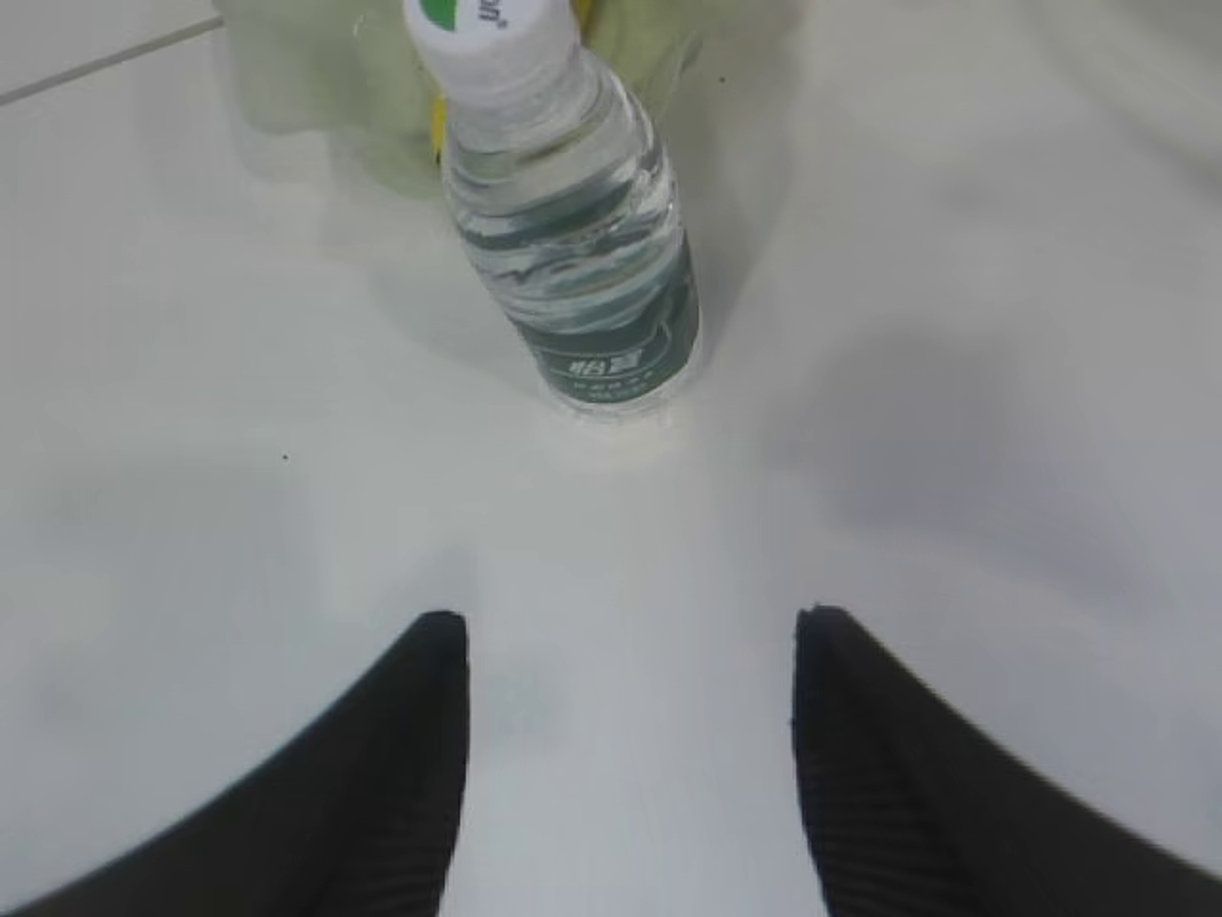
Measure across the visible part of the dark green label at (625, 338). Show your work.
Actual size: about 5.3 cm
Endpoints: (547, 376), (697, 304)
Size in pixels = sqrt((697 - 547)^2 + (376 - 304)^2) = 166 px
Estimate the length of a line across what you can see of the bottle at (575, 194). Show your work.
Actual size: about 5.7 cm
Endpoints: (455, 221), (671, 174)
Size in pixels = sqrt((671 - 455)^2 + (221 - 174)^2) = 221 px
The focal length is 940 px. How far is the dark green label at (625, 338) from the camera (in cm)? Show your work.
Distance = focal length * actual size / size in pixels = 940 * 5.3 / 166 = 30.0 cm
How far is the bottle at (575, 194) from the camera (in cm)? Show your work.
Distance = focal length * actual size / size in pixels = 940 * 5.7 / 221 = 24.2 cm
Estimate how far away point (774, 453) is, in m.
0.325
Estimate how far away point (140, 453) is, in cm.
37.0
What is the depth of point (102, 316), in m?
0.397
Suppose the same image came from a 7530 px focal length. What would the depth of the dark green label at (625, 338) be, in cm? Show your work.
Distance = focal length * actual size / size in pixels = 7530 * 5.3 / 166 = 240.4 cm
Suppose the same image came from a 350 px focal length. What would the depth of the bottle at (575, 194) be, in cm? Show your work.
Distance = focal length * actual size / size in pixels = 350 * 5.7 / 221 = 9.0 cm
